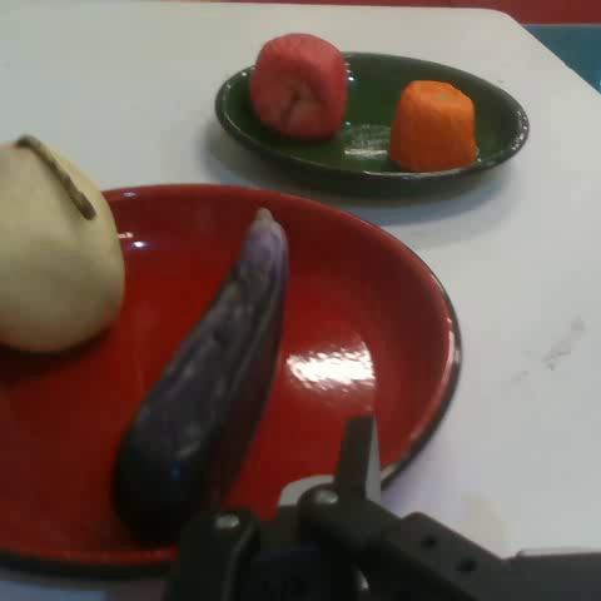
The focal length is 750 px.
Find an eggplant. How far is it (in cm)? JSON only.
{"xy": [190, 432], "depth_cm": 26.5}
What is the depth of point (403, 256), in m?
0.38
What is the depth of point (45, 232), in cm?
30.8
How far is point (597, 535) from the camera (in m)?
0.30
